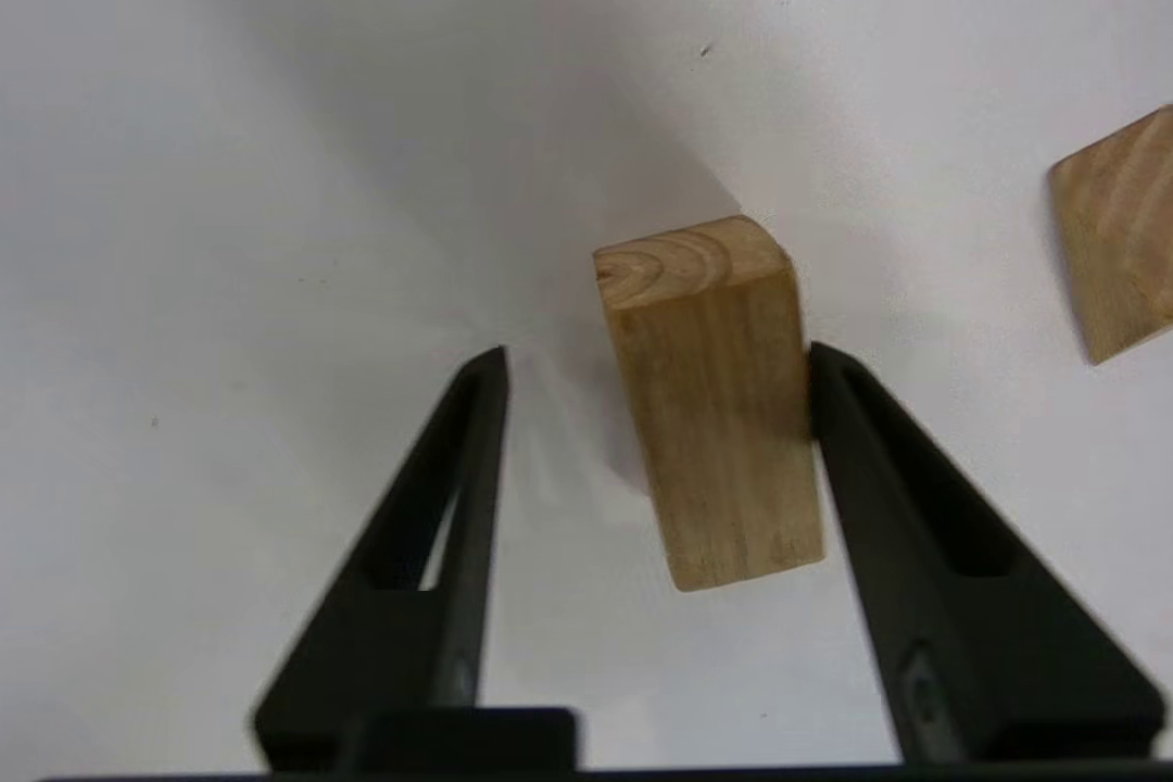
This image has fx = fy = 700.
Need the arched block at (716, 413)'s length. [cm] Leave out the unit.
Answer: 6.8
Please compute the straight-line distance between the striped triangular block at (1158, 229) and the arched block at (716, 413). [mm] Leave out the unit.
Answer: 85
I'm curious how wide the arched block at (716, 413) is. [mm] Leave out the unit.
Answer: 30
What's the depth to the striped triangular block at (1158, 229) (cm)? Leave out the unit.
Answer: 12.2
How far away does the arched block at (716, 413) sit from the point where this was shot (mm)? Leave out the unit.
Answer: 120
